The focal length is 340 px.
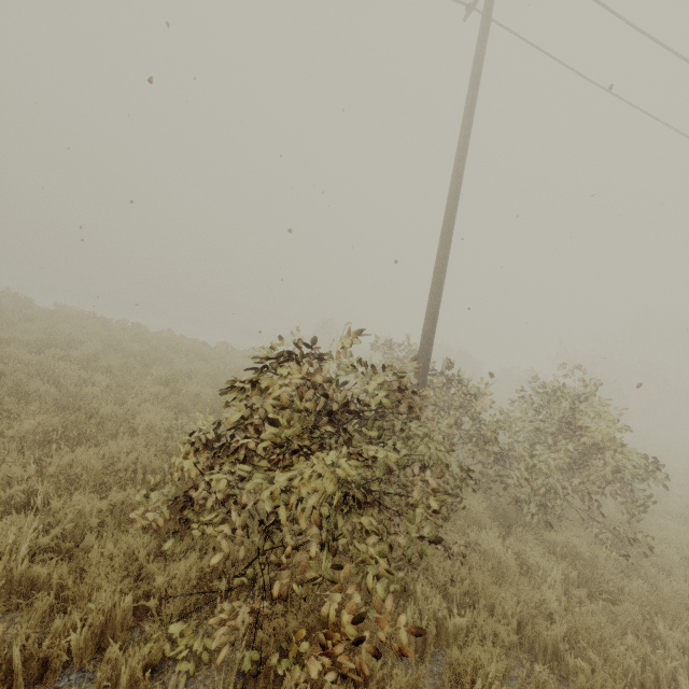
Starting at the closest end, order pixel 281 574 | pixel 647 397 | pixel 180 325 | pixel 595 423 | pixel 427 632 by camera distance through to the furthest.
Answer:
pixel 281 574 < pixel 427 632 < pixel 595 423 < pixel 180 325 < pixel 647 397

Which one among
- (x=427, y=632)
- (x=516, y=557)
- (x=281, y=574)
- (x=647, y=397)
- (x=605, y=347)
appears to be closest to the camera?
(x=281, y=574)

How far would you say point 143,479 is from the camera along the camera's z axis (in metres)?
5.01

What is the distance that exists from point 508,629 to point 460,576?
698mm

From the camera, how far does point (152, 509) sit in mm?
3605

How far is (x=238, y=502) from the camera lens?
350 centimetres

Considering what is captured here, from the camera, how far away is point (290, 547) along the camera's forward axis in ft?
9.70

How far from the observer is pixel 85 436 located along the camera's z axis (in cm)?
539

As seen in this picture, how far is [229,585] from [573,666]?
3.53 meters

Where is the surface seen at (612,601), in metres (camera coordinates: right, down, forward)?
(4.04, 3.88, 5.21)

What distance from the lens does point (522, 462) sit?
6.34 m

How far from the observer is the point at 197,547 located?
3.60 metres

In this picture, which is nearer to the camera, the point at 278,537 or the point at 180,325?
the point at 278,537

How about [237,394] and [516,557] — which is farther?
[516,557]

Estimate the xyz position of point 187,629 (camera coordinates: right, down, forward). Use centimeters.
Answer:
(-126, 230, 278)

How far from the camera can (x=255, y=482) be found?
269cm

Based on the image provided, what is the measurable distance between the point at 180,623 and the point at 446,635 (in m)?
2.64

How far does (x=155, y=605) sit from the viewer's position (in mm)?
2994

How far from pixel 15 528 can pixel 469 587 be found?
474 centimetres

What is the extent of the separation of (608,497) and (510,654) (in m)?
7.71

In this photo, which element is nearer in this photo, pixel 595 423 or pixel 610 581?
pixel 610 581

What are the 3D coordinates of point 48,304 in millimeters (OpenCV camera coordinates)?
(-17451, -2384, 20344)
